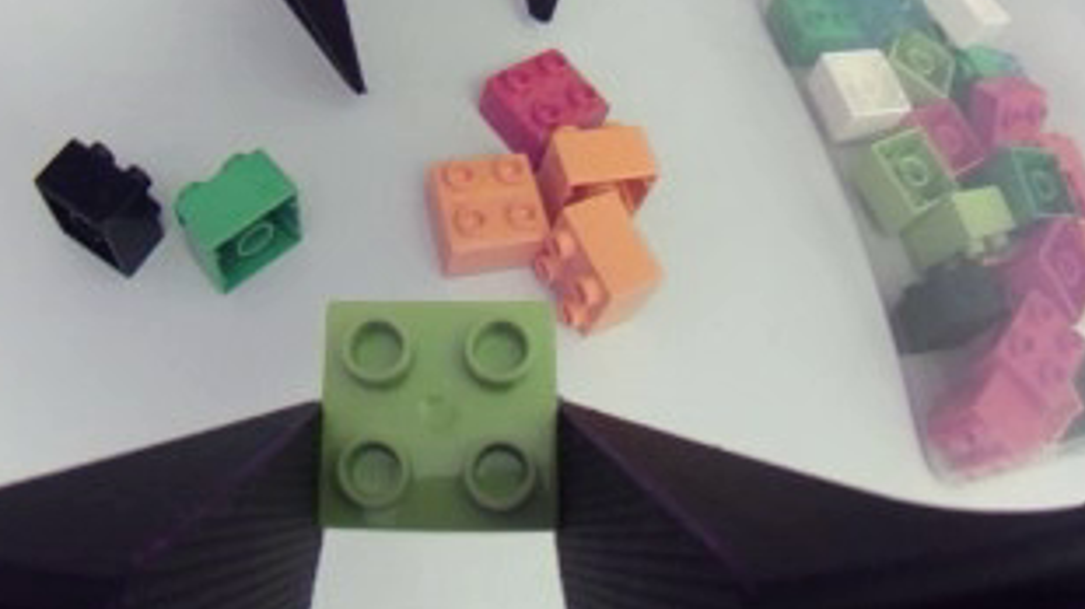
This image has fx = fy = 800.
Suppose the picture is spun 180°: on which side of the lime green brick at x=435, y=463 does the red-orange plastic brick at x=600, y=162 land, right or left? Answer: left
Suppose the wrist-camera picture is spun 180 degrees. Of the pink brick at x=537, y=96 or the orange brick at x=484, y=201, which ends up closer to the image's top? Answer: the orange brick
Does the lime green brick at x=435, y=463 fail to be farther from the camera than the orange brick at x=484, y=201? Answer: yes
